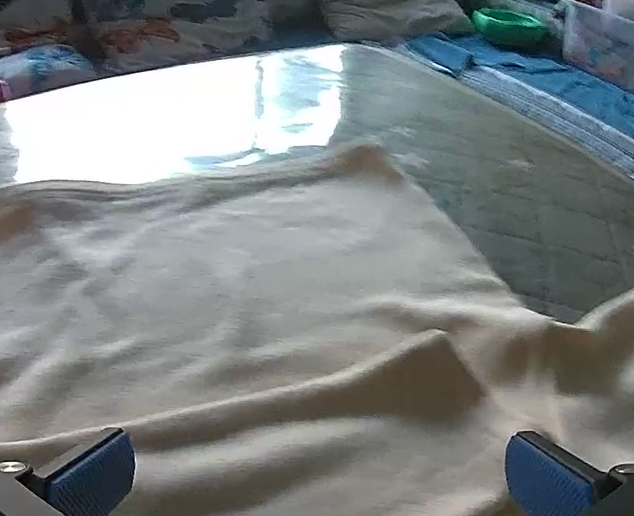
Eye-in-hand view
What's the z-distance of the grey quilted table at (x=512, y=182) from the camera?
40.4 centimeters.
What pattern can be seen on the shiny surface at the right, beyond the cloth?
A grid of diamond-like squares
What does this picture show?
A gripper's two blue-padded fingers are above a wrinkled cream cloth on a shiny table, with cushions, a green bowl and a clear plastic box in the background.
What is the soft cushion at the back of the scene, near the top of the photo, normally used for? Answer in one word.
Resting
